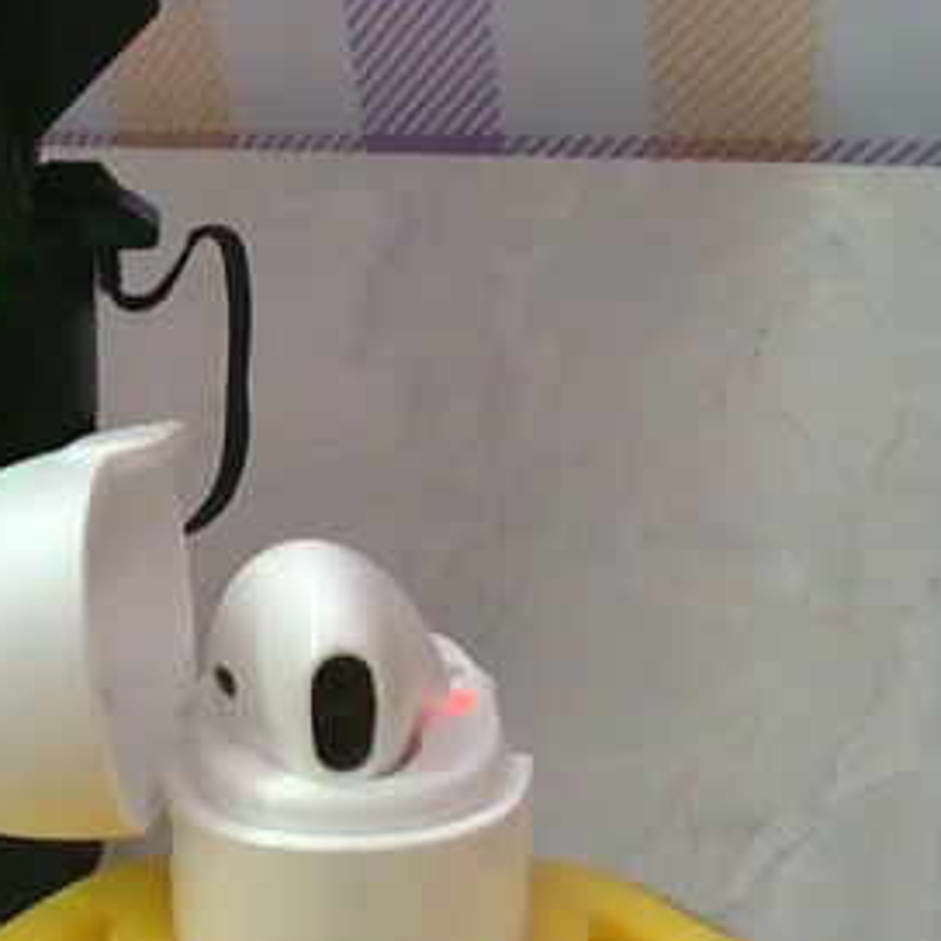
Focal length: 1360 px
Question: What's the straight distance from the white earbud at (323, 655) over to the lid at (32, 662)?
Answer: approx. 0.014 m

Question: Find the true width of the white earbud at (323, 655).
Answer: approx. 0.012 m

